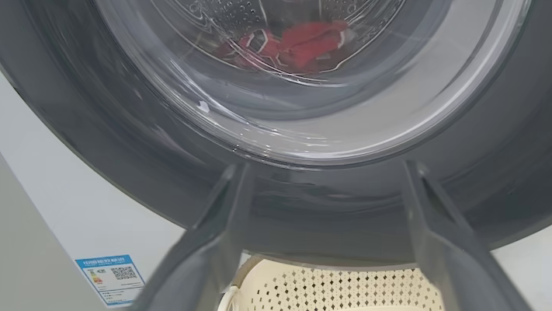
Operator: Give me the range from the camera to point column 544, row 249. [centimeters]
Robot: approx. 56.3 cm
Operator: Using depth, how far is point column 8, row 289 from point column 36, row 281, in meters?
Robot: approx. 0.041 m
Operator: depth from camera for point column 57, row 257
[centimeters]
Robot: approx. 64.9 cm
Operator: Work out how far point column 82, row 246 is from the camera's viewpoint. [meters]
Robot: approx. 0.468 m
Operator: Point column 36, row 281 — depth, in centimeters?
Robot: approx. 62.2 cm
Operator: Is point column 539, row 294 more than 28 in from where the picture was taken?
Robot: no
